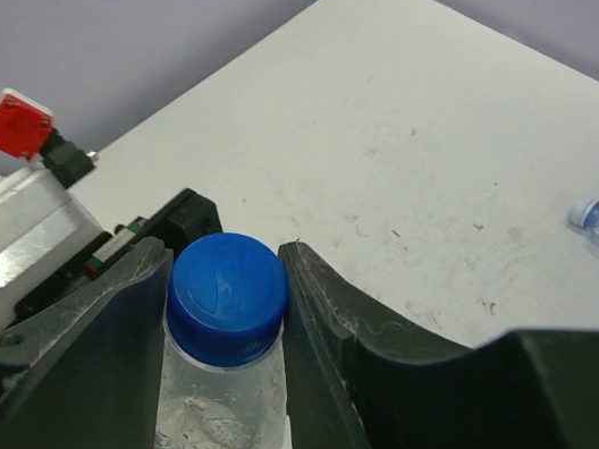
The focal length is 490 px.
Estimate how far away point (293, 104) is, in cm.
73.0
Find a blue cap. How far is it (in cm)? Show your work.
Location: (228, 276)
Endpoints: (217, 366), (236, 234)
Span in pixels = √((236 − 217)² + (366 − 234)²) = 133 px
True span ≈ 3.1 cm
Depth = focal length × true span ÷ span in pixels = 490 × 3.1 ÷ 133 = 11.4 cm
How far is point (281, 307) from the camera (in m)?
0.109
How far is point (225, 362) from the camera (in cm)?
11.2
